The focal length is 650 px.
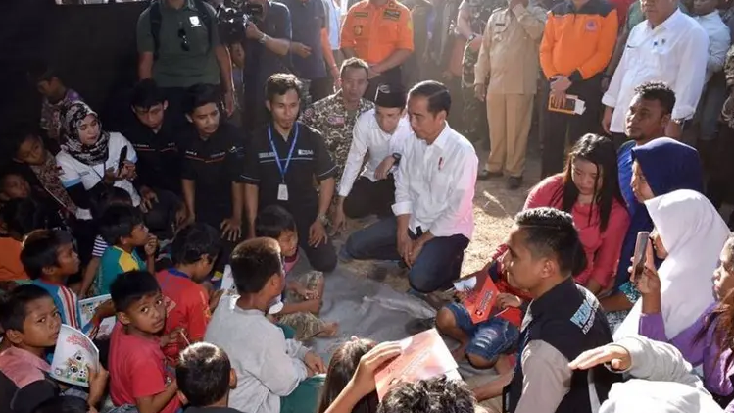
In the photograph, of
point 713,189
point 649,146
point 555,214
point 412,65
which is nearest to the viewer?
point 555,214

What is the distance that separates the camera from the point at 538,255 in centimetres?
221

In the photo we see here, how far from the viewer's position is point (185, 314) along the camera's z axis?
3075 mm

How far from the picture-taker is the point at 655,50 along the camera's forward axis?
4561 millimetres

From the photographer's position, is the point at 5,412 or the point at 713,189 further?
the point at 713,189

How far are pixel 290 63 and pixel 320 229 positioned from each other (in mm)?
2154

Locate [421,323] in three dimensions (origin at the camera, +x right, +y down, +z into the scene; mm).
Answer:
(322, 683, 3802)

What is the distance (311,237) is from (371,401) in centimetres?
257

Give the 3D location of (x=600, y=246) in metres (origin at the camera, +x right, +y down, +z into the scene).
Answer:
(1.23, 0.21, 3.44)

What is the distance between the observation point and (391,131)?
4.70 meters

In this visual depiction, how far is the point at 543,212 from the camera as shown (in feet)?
7.71

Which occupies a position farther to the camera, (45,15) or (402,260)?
(45,15)

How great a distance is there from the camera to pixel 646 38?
464 cm

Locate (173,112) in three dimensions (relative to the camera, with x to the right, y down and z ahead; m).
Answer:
(-1.45, -0.71, 4.89)

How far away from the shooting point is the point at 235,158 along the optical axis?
446 centimetres

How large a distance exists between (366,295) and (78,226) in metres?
1.89

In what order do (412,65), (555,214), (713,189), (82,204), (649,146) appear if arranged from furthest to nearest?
(412,65), (713,189), (82,204), (649,146), (555,214)

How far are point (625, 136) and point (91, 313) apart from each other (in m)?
3.82

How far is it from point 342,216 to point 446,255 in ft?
3.54

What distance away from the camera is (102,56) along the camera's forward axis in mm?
5514

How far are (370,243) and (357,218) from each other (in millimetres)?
934

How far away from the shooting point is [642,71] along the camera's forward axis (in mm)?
4666
